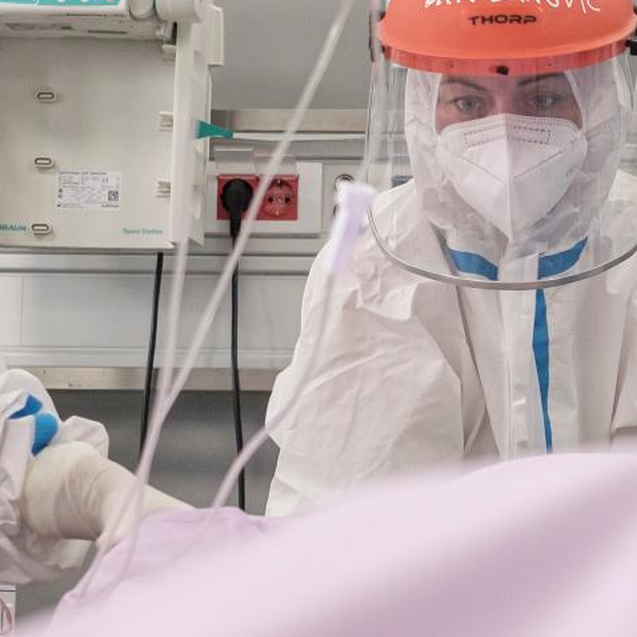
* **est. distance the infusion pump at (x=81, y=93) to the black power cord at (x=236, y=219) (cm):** 25
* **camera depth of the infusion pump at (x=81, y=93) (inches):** 98
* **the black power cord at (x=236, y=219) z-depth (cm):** 264
